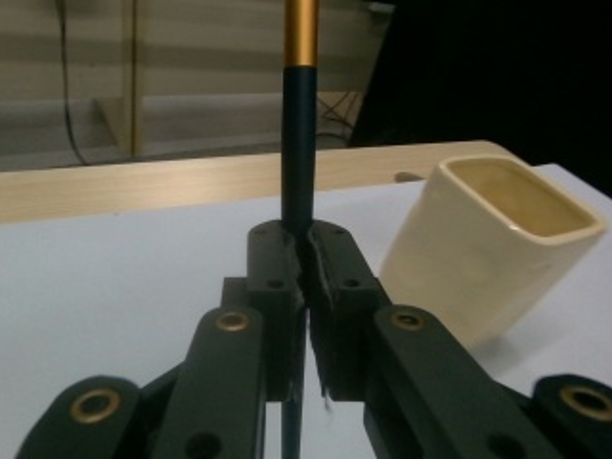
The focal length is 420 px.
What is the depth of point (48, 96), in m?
1.261
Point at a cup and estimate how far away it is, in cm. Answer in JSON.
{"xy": [500, 232], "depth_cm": 22.2}
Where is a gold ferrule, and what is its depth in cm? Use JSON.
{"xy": [297, 20], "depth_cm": 7.9}
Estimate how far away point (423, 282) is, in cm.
27.1
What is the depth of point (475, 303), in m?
0.246
